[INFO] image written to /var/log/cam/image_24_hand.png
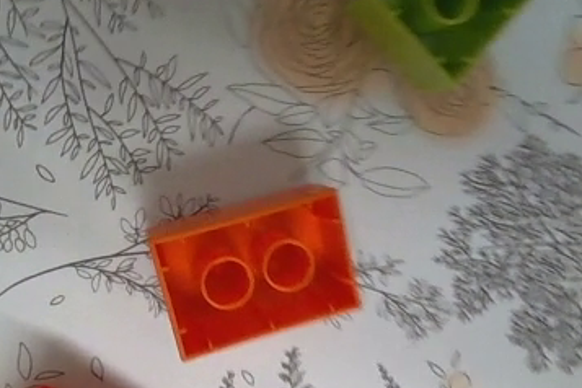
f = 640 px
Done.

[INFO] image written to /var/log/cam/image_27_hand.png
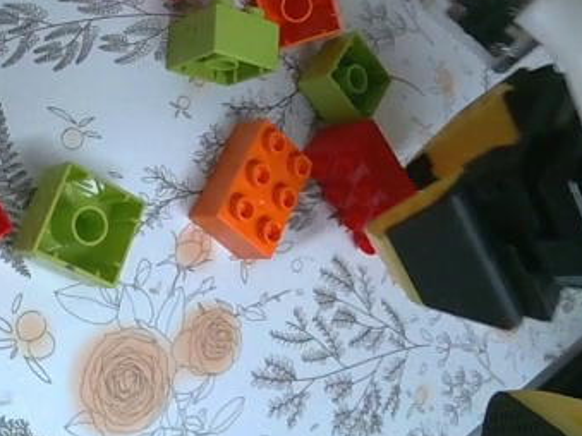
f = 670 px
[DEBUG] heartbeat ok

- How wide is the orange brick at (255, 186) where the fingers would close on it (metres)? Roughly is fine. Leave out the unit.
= 0.04
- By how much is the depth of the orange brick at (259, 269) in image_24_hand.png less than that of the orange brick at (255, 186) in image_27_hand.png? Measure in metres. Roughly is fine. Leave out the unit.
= 0.10
